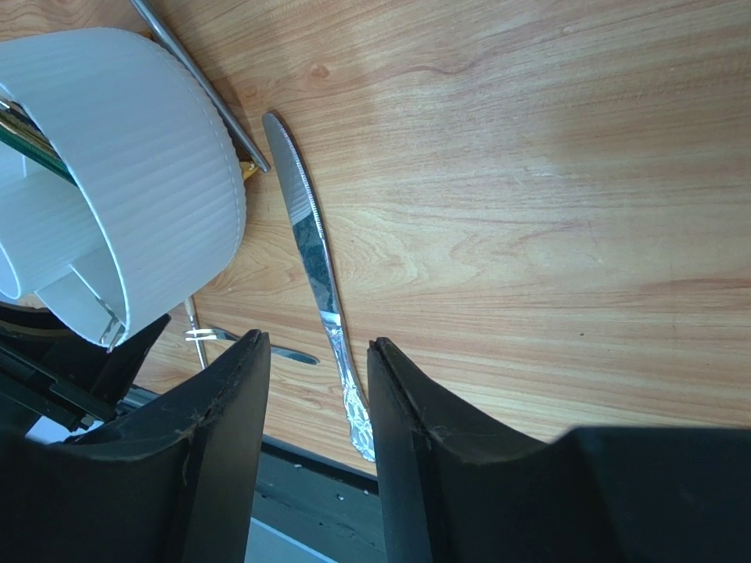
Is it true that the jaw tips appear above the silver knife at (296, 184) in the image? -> No.
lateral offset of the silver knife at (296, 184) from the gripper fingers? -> 1.1 cm to the left.
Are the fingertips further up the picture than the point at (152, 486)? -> Yes.
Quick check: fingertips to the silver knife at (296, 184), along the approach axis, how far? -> 11.4 cm.
